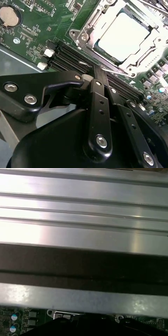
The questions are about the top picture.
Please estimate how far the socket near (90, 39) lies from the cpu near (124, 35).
3.6 centimetres
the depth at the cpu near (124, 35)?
14.8 centimetres
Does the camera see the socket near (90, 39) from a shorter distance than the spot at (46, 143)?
no
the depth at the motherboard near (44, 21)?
15.3 centimetres
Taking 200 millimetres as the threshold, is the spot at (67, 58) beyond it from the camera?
no
